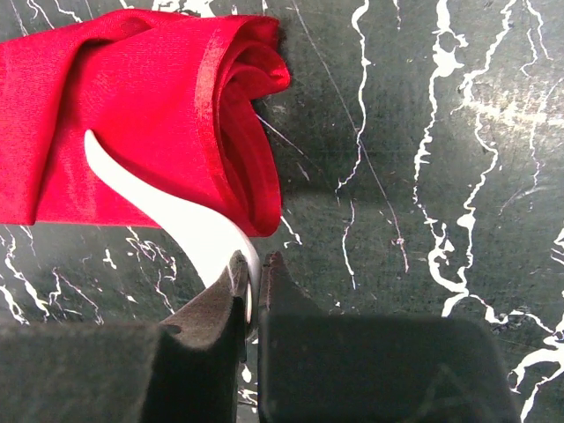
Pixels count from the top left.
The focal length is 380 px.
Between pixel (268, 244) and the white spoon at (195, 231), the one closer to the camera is the white spoon at (195, 231).
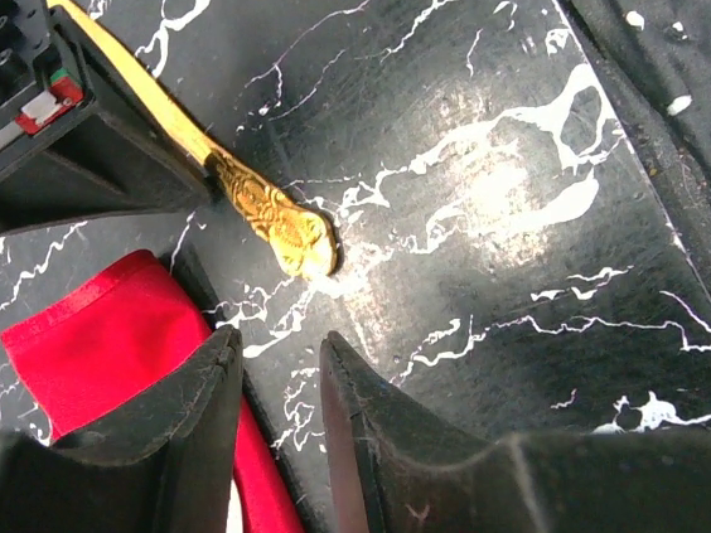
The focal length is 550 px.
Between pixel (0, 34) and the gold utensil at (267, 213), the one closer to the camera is pixel (0, 34).
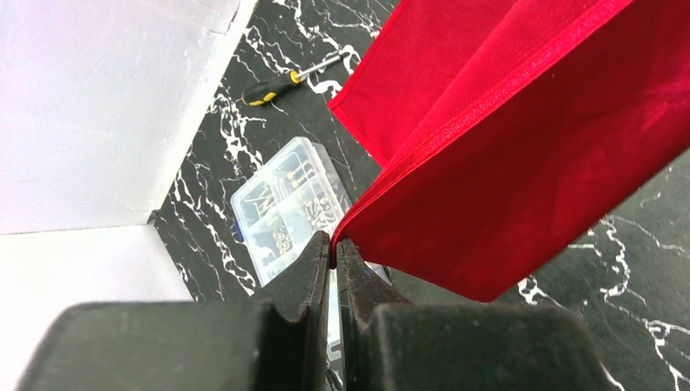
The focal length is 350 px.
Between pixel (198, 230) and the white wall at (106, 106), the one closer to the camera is the white wall at (106, 106).
